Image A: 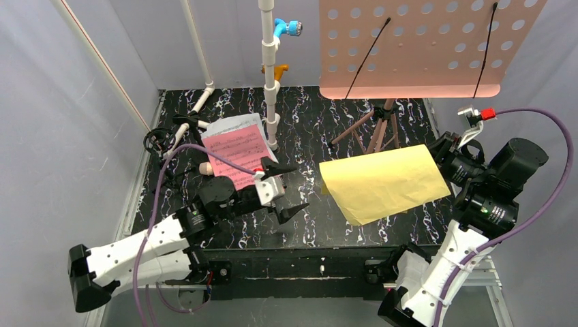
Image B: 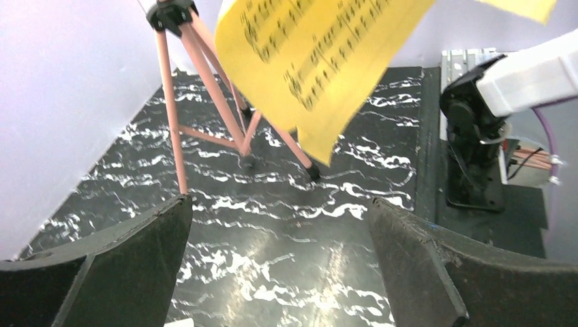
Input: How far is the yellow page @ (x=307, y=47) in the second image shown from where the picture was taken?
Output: The depth is 17 cm.
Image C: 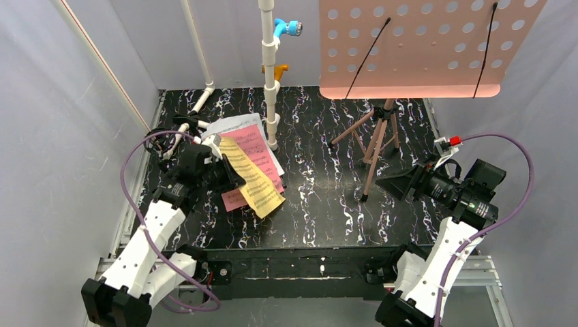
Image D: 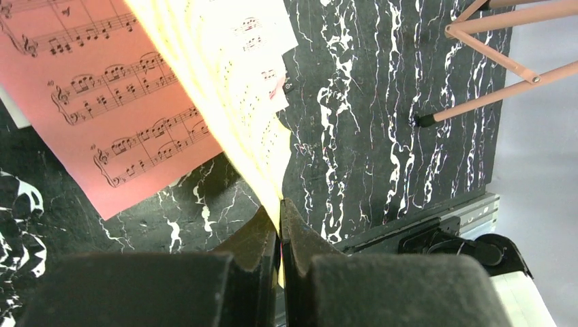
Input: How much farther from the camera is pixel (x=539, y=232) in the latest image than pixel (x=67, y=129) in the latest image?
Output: I'd say 47 cm.
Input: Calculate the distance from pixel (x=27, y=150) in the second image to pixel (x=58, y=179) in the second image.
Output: 8 cm
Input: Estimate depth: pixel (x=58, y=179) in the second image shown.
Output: 64 cm or so.
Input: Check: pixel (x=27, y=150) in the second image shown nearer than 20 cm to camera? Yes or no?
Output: no
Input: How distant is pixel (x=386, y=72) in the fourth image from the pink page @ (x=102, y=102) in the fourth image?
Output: That's roughly 36 cm.
